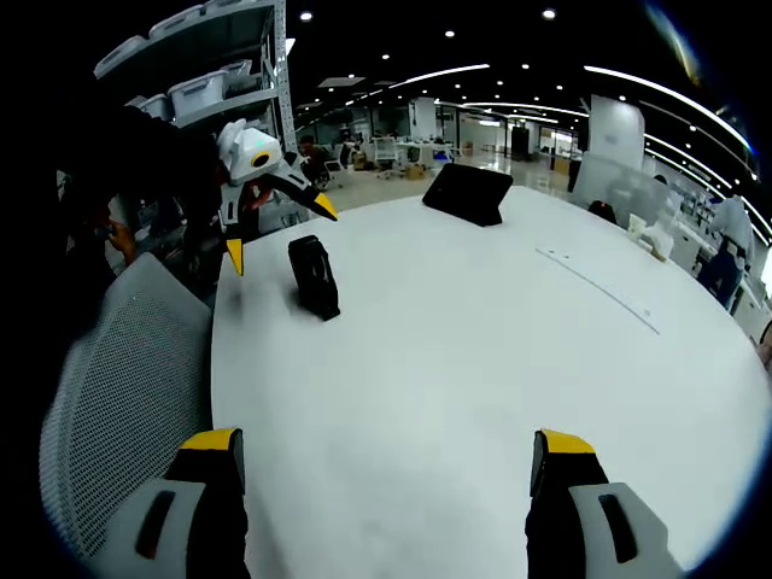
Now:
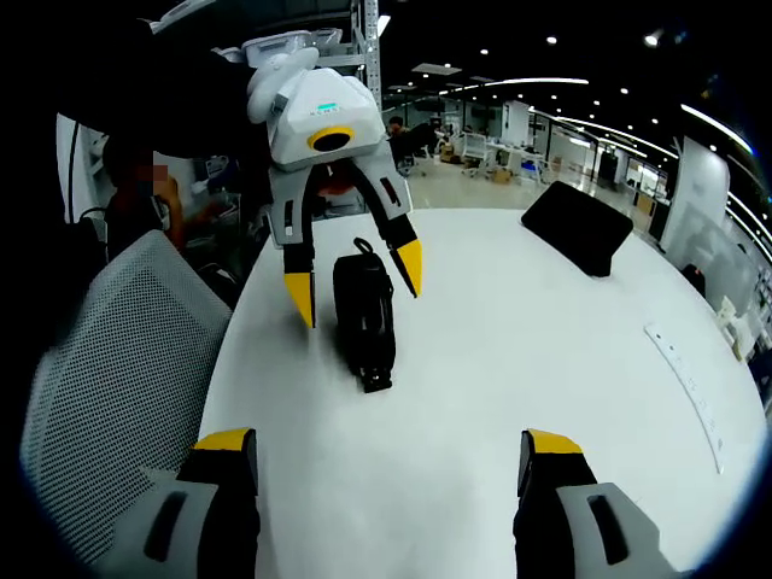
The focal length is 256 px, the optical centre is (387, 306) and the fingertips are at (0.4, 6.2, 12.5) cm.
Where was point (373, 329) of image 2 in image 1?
[320, 276]
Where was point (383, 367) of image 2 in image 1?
[332, 303]
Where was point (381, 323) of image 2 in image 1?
[324, 272]
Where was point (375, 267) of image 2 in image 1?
[313, 239]
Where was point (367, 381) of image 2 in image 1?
[323, 313]
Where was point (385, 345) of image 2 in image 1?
[329, 284]
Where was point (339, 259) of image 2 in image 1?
[290, 243]
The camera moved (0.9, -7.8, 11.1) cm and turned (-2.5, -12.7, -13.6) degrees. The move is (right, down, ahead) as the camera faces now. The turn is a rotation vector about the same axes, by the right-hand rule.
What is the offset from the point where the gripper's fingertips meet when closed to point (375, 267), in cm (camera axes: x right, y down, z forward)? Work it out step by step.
In image 1: (313, 239)
Lens distortion: too large to triangulate
Depth ≈ 20.1 cm
Right of the camera = (x − centre x) × depth ÷ focal length = (375 − 387) × 20.1 ÷ 256 = -0.9 cm
Down from the camera = (y − centre y) × depth ÷ focal length = (267 − 306) × 20.1 ÷ 256 = -3.1 cm
From the fingertips = (right, down, depth) − fingertips = (-0.9, -3.1, 20.1) − (0.4, 6.2, 12.5) = (-1.3, -9.3, 7.6) cm
Is that point where the fingertips would close? no
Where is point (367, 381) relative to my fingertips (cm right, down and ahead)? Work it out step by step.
In image 1: (323, 313)
Lens distortion: small
With the camera's turn undone = (323, 313) rotated by (2.5, 12.7, 13.6) degrees = (382, 294)
Shift in y = 294 − 381 = -87 px
Pixels from centre = 294 − 306 = -12 px
Depth = (focal length × move down − pixels from centre × move ahead) ÷ shift = (256 × (-7.8) − (-12) × 11.1) ÷ (-87) = (-1996.8 − (-133.2)) ÷ (-87) = -1863.6 ÷ (-87) = 21.4 cm
Right of the camera ≈ -1.8 cm
Down from the camera ≈ 6.5 cm
From the fingertips = (right, down, depth) − fingertips = (-1.8, 6.5, 21.4) − (0.4, 6.2, 12.5) = (-2.2, 0.3, 8.9) cm
Is that point where the fingertips would close? no
